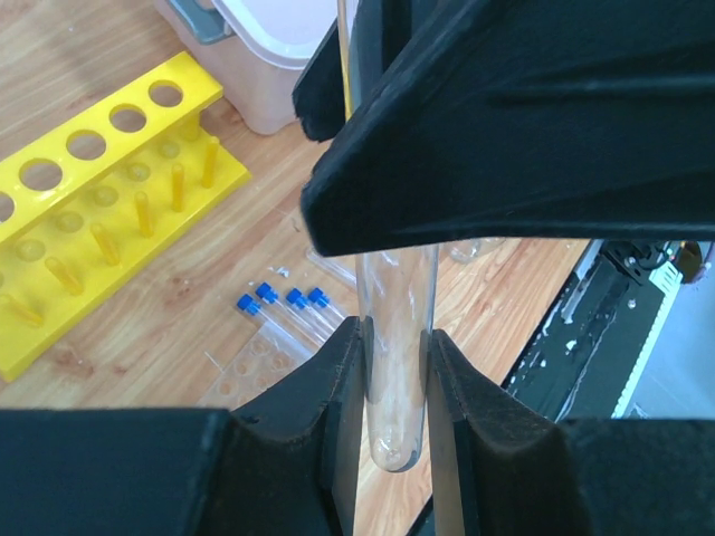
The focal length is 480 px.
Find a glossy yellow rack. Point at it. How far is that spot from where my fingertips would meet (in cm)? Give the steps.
Where the fingertips would meet: pixel (396, 333), depth ~ 14.9 cm
Glossy yellow rack: pixel (115, 212), depth ~ 37.1 cm
Forward = object depth - fingertip depth = 37.1 - 14.9 = 22.2 cm
Right of the fingertips ~ -21.8 cm
Down from the fingertips ~ -6.5 cm
Total distance = sqrt(forward**2 + right**2 + down**2) = sqrt(22.2**2 + (-21.8)**2 + (-6.5)**2) = 31.8 cm
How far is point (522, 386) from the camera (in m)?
0.481
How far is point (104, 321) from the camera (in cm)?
35.8
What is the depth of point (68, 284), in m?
0.337
